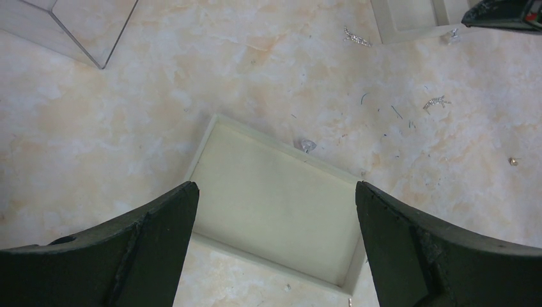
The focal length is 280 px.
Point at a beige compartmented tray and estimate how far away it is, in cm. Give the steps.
Position in the image: (277, 215)
Edge pixels: (258, 265), (300, 150)
Size in pixels = sqrt((300 - 258)**2 + (265 - 150)**2) = 122 px
Real size ~ 13.7 cm
Depth = focal length * real size / size in pixels = 280 * 13.7 / 122 = 31.4 cm
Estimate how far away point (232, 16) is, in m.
0.338
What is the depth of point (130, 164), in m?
0.294
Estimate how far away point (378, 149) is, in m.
0.372
